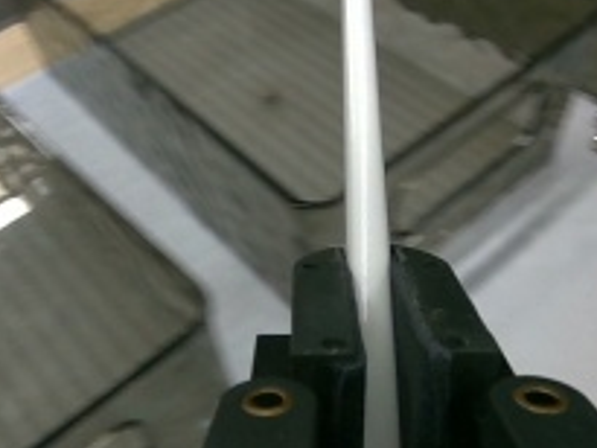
- Estimate the real-world distance between point column 368, row 205 and point column 141, row 100.
- Roughly 162 mm.
- Of point column 97, row 362 and point column 234, row 440, which has the smaller depth?
- Point column 234, row 440.
- Where along the depth axis is point column 27, row 280, counting from the camera?
- Roughly 276 mm.
- Camera-to-point column 141, row 100 range?
- Roughly 260 mm.
- Calculate the distance from point column 27, row 280 to point column 234, row 440.
- Roughly 239 mm.
- Find the distance between point column 106, row 446 and the camera.
- Roughly 166 mm.
- What's the distance from my viewpoint to point column 368, row 205?
- Roughly 125 mm.
